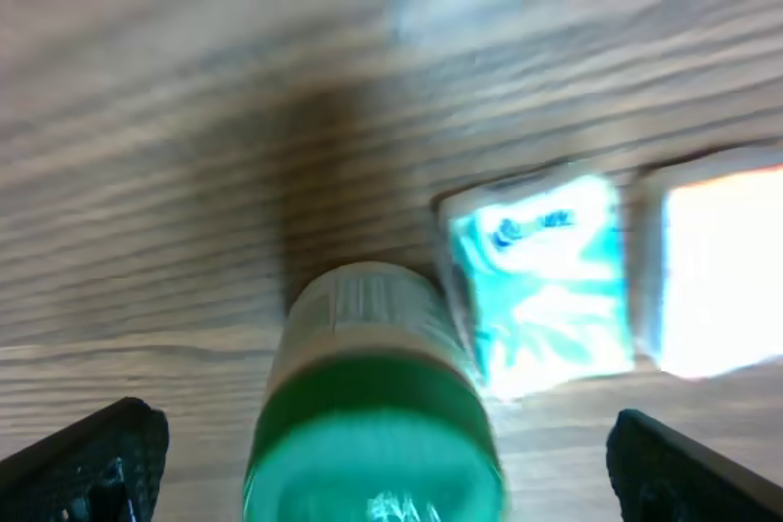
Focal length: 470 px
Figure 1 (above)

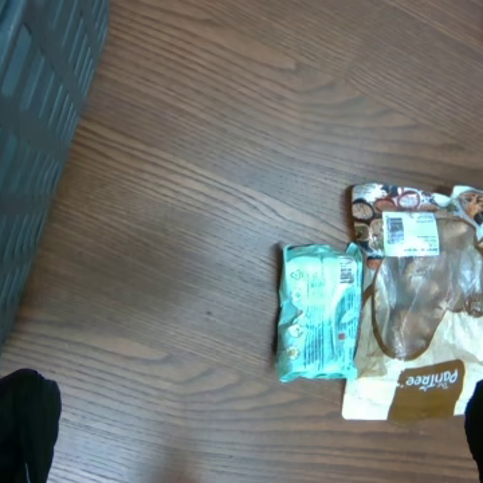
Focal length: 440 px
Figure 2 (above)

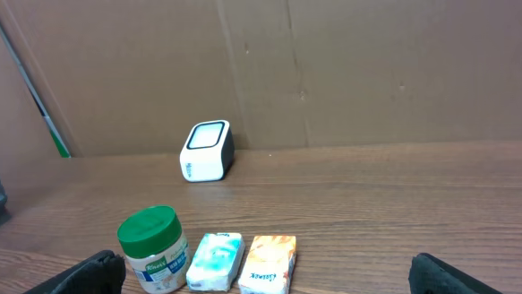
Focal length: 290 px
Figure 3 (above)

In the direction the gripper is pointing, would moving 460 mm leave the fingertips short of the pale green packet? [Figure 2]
no

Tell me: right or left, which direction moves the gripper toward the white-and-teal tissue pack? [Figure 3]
left

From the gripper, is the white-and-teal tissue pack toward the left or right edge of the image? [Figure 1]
right

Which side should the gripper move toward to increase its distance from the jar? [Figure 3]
right

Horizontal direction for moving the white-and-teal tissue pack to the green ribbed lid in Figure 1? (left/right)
left

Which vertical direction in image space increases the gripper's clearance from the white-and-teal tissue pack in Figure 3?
up

